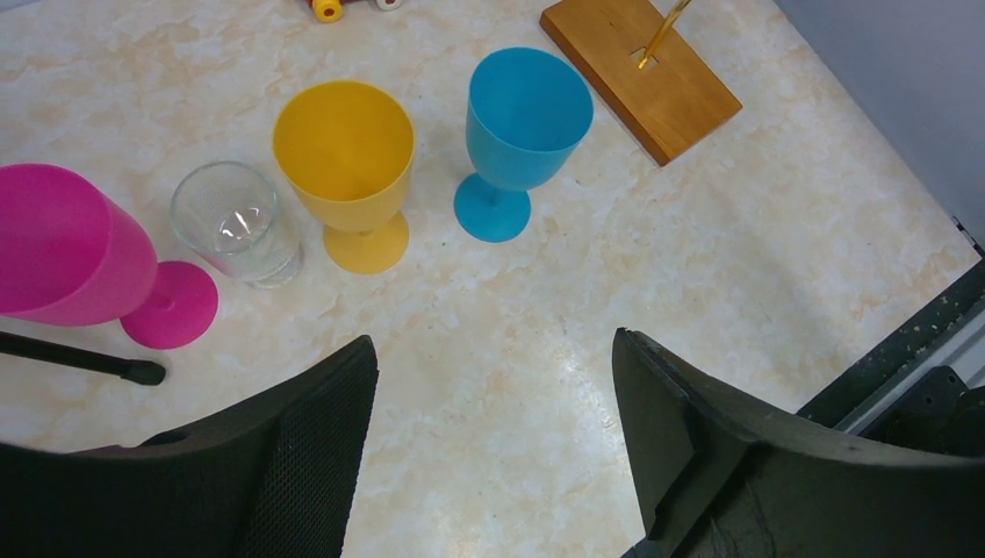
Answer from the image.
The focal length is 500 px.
(1) right or left: where does the yellow cup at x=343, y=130 have to go to get to the pink goblet?
Solution: left
(2) On the screen, to get to the pink goblet, which vertical direction does the yellow cup need to take?
Solution: down
